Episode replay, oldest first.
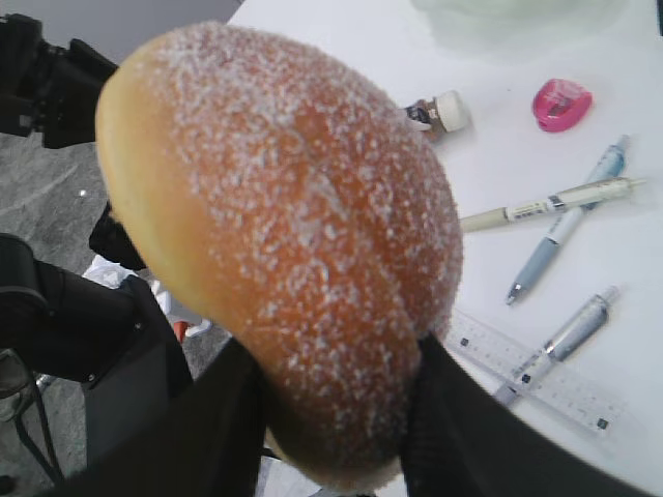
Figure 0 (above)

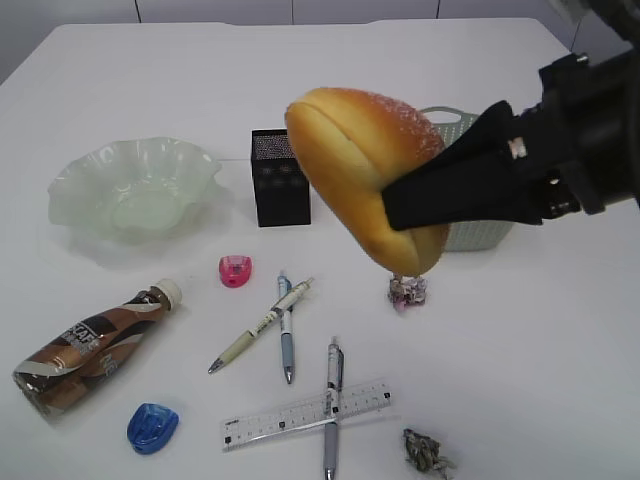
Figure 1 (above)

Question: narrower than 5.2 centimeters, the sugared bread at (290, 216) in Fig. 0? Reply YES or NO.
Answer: NO

